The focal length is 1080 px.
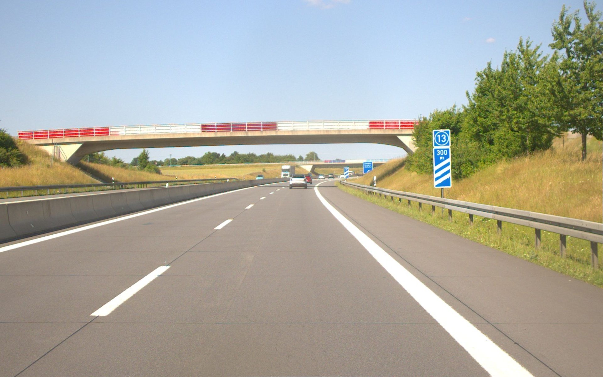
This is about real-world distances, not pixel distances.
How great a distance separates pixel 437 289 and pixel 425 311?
2.11 meters

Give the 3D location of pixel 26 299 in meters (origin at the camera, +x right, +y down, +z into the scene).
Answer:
(-3.23, 1.35, 12.71)

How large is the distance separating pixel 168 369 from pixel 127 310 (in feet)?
12.4

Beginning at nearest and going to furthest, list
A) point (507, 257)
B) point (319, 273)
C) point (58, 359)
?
point (58, 359) → point (319, 273) → point (507, 257)

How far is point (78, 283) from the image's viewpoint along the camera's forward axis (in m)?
14.3

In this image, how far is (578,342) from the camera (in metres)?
9.75

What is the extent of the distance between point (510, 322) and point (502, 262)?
7.42 meters

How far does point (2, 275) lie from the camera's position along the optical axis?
15704mm

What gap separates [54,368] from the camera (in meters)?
8.23

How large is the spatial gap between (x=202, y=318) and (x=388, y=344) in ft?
7.97

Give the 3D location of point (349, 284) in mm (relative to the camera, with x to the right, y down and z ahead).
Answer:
(681, 1339, 14577)

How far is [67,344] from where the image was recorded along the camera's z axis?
31.0 feet

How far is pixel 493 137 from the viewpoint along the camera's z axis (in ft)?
222

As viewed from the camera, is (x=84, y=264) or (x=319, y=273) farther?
(x=84, y=264)

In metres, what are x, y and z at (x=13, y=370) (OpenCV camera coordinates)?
(-2.18, 1.41, 8.23)

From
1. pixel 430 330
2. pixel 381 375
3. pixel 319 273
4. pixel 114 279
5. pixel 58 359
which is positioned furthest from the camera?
pixel 319 273

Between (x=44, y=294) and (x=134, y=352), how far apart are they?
4349mm

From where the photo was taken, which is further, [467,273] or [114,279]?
[467,273]

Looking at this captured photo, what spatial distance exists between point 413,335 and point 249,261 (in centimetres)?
844

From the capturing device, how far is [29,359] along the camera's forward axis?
8.71 m

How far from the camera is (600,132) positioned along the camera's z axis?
4907cm

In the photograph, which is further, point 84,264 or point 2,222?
point 2,222

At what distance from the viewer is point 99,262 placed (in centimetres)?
1775
